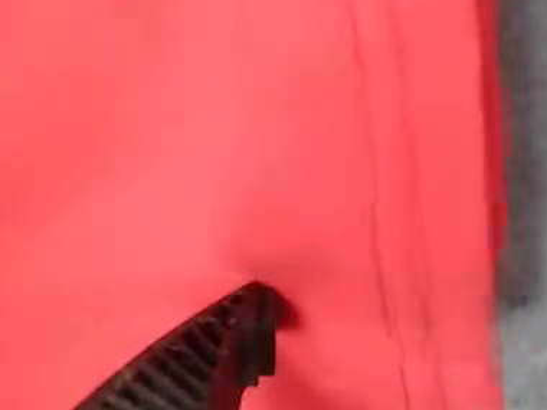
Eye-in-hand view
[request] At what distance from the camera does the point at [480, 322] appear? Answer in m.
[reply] 0.133 m, roughly.
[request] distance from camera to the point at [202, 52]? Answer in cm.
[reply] Roughly 11.6 cm from the viewpoint.
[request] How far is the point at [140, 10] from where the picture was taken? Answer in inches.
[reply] About 4.5 in from the camera.
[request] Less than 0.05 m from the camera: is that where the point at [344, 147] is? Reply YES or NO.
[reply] NO
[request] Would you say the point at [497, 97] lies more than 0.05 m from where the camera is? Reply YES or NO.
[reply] YES
